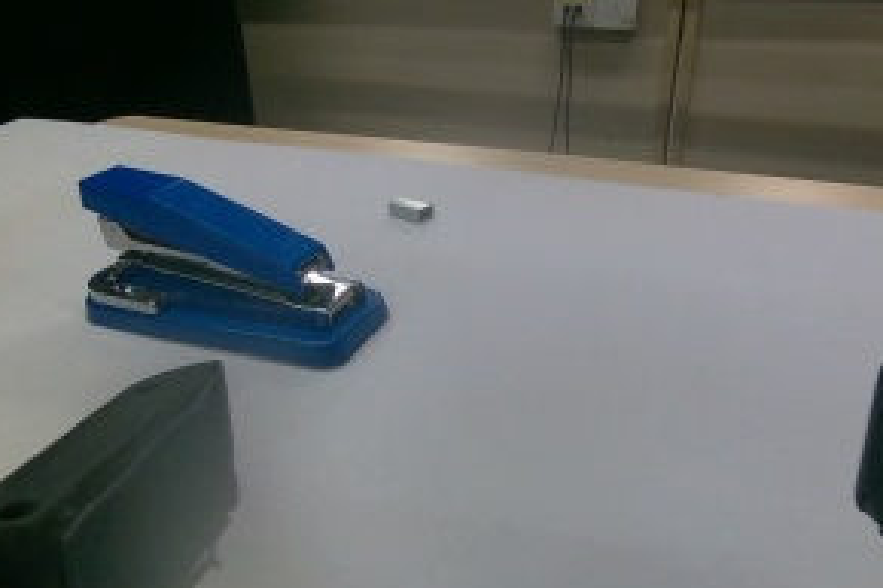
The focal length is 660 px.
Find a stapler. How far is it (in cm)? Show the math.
Location: (220, 281)
Edges: (108, 245), (383, 300)
Size in the image = sqrt((383 - 108)**2 + (300 - 245)**2) = 280 px
True size ~ 12.8 cm
Distance from the camera = focal length * true size / size in the image = 660 * 12.8 / 280 = 30.2 cm
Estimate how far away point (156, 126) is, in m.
0.624
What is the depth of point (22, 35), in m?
0.880
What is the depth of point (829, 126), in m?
1.354
